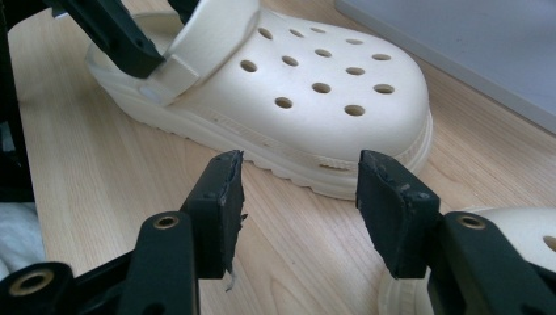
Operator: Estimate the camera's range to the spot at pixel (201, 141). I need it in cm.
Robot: I'd say 22 cm.
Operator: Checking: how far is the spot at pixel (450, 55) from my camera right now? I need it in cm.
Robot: Its depth is about 22 cm.
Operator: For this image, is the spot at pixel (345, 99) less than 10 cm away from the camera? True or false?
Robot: false
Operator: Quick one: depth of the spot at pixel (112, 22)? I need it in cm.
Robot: The depth is 10 cm.
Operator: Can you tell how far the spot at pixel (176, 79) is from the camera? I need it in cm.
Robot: The depth is 16 cm.
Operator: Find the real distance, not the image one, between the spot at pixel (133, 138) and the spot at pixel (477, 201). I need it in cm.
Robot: About 26 cm, straight-line.
